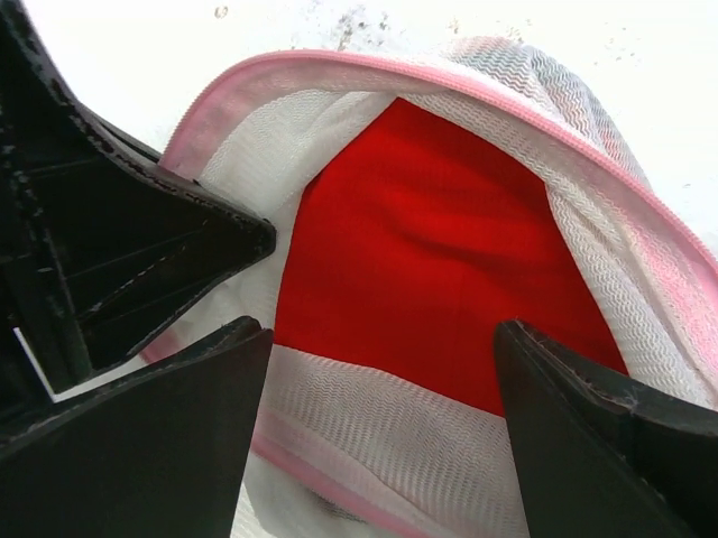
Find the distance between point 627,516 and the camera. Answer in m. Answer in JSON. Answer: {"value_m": 0.070}
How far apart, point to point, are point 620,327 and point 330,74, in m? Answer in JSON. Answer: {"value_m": 0.102}
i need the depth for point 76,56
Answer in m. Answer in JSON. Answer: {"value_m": 0.241}
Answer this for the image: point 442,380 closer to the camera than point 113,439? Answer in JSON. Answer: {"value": false}
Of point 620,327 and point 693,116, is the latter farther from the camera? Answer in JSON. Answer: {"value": true}
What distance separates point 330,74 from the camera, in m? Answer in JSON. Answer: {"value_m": 0.134}
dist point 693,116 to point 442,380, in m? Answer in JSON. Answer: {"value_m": 0.151}
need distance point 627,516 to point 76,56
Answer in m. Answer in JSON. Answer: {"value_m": 0.283}
